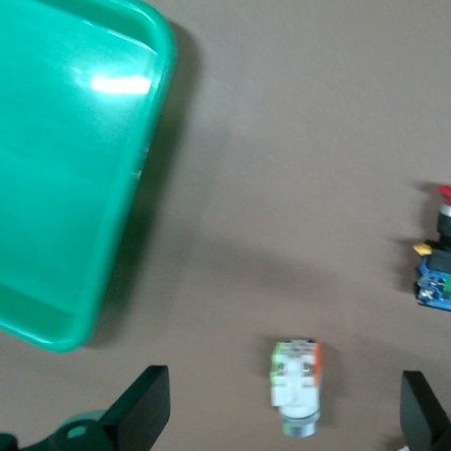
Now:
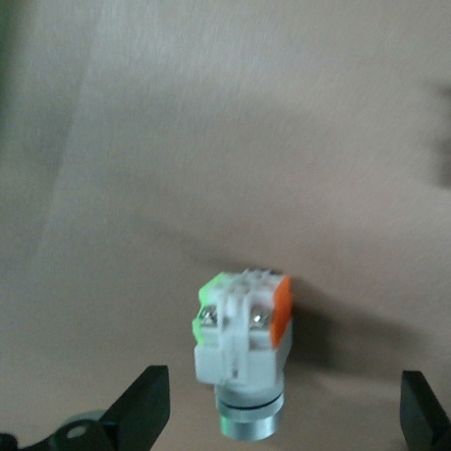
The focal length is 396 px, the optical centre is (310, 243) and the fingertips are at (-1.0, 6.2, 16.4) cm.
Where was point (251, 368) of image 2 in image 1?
[303, 397]
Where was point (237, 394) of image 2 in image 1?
[294, 411]
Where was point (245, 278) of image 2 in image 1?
[296, 346]
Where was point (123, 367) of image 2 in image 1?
[217, 397]
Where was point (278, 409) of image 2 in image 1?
[317, 419]
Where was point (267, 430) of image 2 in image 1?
[310, 430]
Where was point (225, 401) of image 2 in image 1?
[287, 415]
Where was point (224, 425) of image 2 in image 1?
[285, 428]
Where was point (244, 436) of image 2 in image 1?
[297, 434]
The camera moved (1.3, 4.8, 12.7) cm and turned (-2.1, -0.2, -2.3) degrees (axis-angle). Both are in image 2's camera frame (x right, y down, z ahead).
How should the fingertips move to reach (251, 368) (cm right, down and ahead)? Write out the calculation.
In image 1: (303, 397)
Lens distortion: small
Without the rotation = (303, 397) rotated by (2.1, 0.2, 2.3) degrees = (299, 380)
Parallax in x = 299 - 251 = 48 px
Pixels from centre = 299 - 310 = -11 px
Depth = (focal length · move right - pixels from centre · move ahead) / parallax = (396 · 1.3 - (-11) · 12.7) / 48 = (514.8 - (-139.7)) / 48 = 654.5 / 48 = 13.6 cm
Right of the camera = (x - centre x) · depth / focal length = (251 - 310) · 13.6 / 396 = -2.0 cm
Down from the camera = (y - centre y) · depth / focal length = (368 - 243) · 13.6 / 396 = 4.3 cm
From the fingertips = (right, down, depth) - fingertips = (-2.0, 4.3, 13.6) - (-1.0, 6.2, 16.4) = (-1.0, -1.9, -2.8) cm
Would closing now pinch that exact spot? no
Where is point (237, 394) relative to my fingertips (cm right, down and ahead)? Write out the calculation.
In image 1: (294, 411)
Lens distortion: small
Without the rotation = (294, 411) rotated by (2.1, 0.2, 2.3) degrees = (289, 393)
Parallax in x = 289 - 237 = 52 px
Pixels from centre = 289 - 310 = -21 px
Depth = (focal length · move right - pixels from centre · move ahead) / parallax = (396 · 1.3 - (-21) · 12.7) / 52 = (514.8 - (-266.7)) / 52 = 781.5 / 52 = 15.0 cm
Right of the camera = (x - centre x) · depth / focal length = (237 - 310) · 15.0 / 396 = -2.8 cm
Down from the camera = (y - centre y) · depth / focal length = (394 - 243) · 15.0 / 396 = 5.7 cm
From the fingertips = (right, down, depth) - fingertips = (-2.8, 5.7, 15.0) - (-1.0, 6.2, 16.4) = (-1.8, -0.5, -1.4) cm
Would closing now pinch that exact spot? yes
